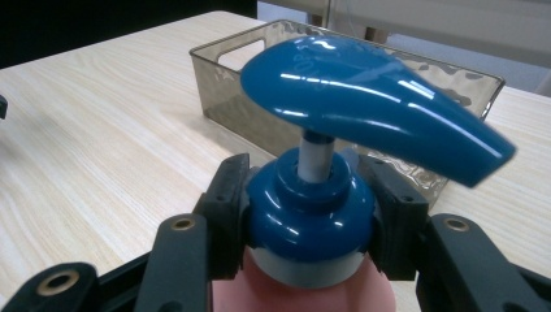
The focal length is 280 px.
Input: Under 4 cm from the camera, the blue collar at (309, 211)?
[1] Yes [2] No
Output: 2
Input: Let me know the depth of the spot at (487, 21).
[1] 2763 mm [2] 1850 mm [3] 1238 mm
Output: 3
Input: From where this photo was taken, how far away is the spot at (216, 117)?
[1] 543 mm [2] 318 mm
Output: 2
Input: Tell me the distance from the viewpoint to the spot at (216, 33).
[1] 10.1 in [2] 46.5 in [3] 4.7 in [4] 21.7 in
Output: 4
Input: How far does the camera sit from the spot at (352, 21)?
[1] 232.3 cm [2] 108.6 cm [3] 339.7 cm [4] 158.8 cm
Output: 4
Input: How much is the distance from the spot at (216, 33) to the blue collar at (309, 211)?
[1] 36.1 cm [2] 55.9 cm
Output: 2
